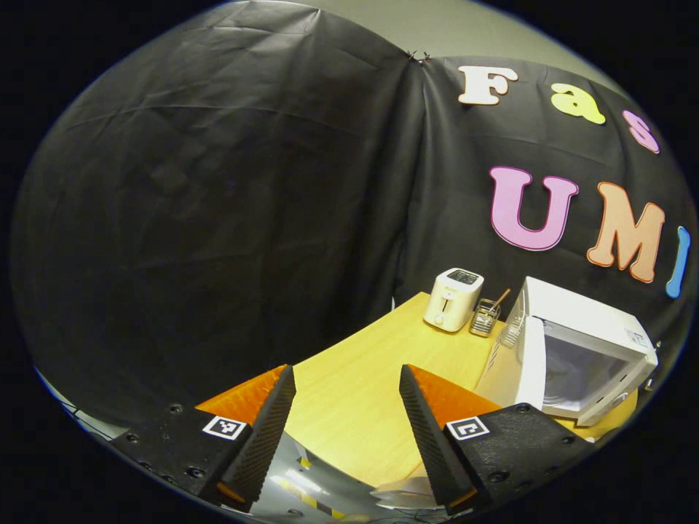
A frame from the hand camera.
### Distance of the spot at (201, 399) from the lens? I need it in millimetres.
434 millimetres

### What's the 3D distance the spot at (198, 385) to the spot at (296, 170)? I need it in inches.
26.4 inches

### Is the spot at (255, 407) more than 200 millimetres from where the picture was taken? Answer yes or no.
no

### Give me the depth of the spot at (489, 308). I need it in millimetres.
600 millimetres

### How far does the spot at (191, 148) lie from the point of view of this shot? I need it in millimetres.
318 millimetres

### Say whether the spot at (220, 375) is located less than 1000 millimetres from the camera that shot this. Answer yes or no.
yes

